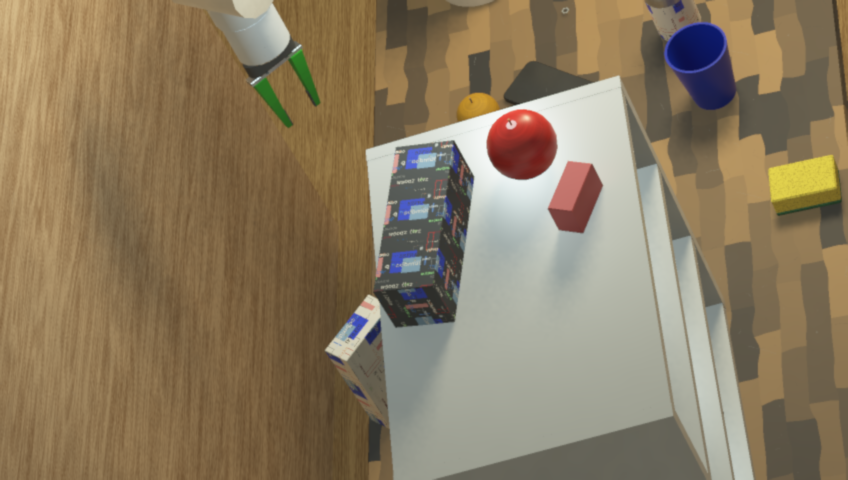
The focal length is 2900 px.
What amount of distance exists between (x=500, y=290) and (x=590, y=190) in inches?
5.88

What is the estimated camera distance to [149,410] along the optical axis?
3.832m

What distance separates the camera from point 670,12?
388.3cm

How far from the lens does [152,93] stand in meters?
4.084

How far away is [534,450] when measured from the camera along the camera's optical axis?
3.062 m

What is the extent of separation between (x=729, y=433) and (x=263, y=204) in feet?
3.739

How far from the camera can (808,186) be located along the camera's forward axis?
368.9cm

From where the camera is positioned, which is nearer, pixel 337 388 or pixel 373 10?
pixel 337 388

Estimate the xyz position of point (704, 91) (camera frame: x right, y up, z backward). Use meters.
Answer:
(0.370, 0.196, -3.819)

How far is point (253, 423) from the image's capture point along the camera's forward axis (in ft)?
13.791

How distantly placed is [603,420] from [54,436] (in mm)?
793

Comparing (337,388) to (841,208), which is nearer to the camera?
(841,208)

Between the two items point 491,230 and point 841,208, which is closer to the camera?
point 491,230

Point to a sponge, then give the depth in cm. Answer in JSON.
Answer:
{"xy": [805, 185], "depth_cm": 369.2}

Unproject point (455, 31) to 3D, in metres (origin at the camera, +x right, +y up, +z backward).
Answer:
(0.045, 0.296, -4.106)

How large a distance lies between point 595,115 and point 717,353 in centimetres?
45.0

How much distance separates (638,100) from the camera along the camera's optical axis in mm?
3915

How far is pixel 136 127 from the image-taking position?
13.114 ft

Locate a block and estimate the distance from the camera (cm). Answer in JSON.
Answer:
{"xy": [575, 197], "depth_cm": 318.6}
